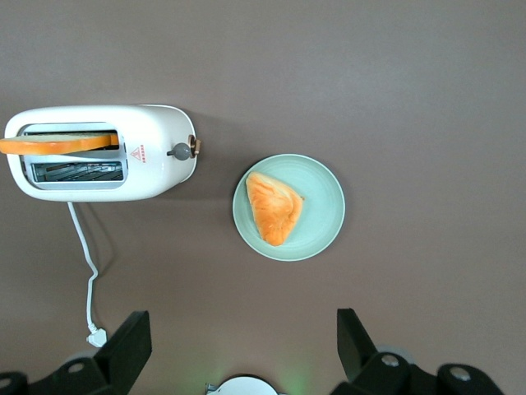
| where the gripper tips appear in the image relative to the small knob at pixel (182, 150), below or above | Below |
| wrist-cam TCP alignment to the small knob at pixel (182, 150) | Left by 10.6 cm, up by 8.2 cm |
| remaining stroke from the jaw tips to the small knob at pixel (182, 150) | 29.1 cm |
